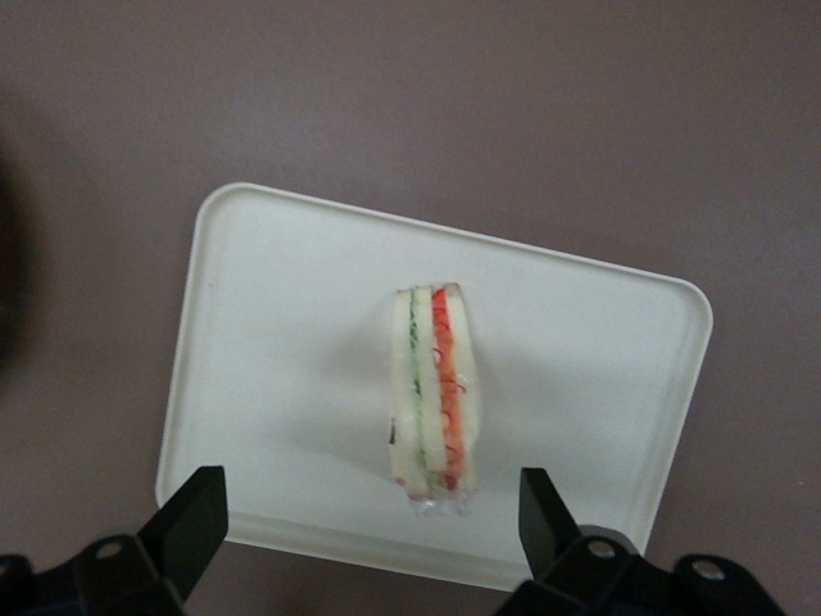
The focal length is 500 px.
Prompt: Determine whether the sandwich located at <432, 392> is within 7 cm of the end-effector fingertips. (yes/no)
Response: no

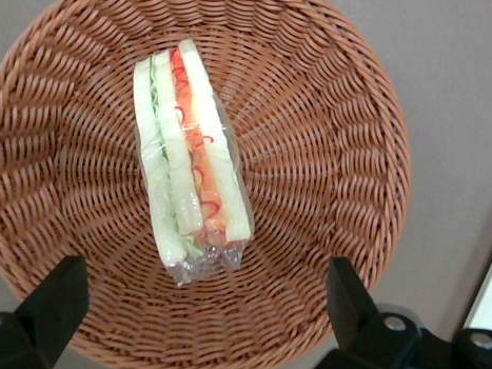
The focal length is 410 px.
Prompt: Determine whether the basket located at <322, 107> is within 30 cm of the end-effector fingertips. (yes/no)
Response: yes

